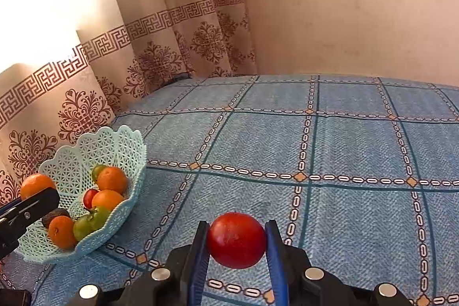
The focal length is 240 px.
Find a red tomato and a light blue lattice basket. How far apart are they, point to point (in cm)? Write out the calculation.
Red tomato: pixel (236, 239), depth ≈ 10.5 cm
Light blue lattice basket: pixel (122, 148), depth ≈ 30.9 cm
Offset across the image ≈ 16.8 cm
Depth offset = 30.9 - 10.5 = 20.4 cm
Straight-line distance = √(offset across the image² + depth offset²) = √(16.8² + 20.4²) = 26.4 cm
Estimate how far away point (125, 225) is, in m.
0.246
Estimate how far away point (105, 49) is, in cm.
43.2
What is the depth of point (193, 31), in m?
0.664
